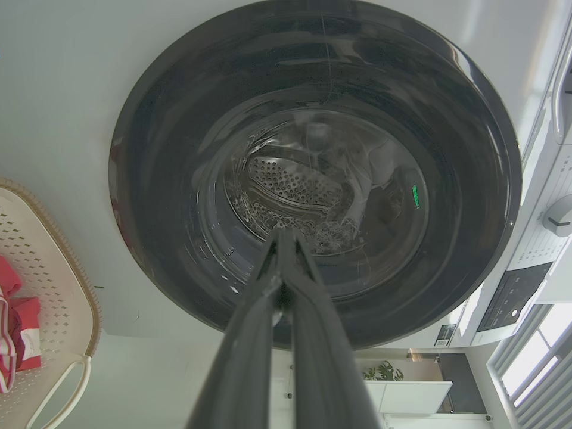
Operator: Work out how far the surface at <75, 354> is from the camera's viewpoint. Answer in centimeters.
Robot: 41.6
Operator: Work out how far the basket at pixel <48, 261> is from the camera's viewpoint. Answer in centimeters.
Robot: 39.0
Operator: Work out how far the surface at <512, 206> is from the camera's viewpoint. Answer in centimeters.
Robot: 32.1
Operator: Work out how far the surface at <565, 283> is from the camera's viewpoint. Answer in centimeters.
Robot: 47.7
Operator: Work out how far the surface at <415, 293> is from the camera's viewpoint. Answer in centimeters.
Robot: 41.6
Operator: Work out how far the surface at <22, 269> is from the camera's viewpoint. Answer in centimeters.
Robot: 39.5
